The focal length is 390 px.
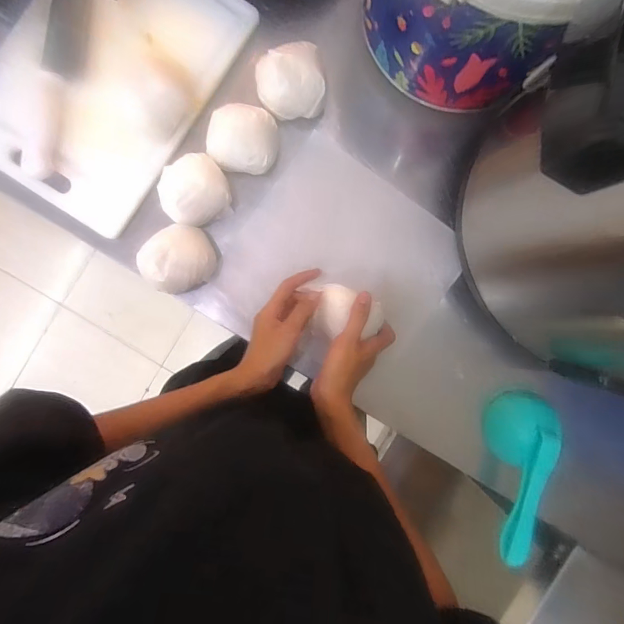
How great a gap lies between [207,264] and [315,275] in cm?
13.1

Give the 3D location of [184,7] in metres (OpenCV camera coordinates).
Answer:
(-0.160, -0.382, 0.473)

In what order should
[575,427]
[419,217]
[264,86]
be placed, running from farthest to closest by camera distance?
[575,427], [419,217], [264,86]

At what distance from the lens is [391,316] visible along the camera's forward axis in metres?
0.525

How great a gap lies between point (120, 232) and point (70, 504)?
380mm

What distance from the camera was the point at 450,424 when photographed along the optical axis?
531mm

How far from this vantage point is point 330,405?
40.0cm

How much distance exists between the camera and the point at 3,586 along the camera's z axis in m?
0.154

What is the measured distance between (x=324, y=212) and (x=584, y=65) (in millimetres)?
311

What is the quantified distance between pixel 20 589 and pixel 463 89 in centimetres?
53.5

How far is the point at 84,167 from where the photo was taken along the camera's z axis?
0.469 m

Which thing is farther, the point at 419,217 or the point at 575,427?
the point at 575,427

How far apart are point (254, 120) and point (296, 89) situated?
2.40 inches

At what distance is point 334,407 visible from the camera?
0.398 meters

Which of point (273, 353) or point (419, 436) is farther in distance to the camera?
point (419, 436)

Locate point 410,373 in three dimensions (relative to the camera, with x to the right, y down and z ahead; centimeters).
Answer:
(13.4, 8.3, 54.1)

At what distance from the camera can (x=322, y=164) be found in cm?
49.9

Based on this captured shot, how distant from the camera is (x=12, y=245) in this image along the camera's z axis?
1.202 metres

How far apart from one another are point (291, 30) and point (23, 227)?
112.3cm

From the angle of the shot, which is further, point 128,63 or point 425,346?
point 425,346

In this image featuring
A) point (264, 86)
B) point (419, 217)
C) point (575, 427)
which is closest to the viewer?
point (264, 86)

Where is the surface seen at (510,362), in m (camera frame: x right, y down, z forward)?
(0.255, 0.064, 0.515)

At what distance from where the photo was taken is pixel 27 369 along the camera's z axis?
3.963 feet
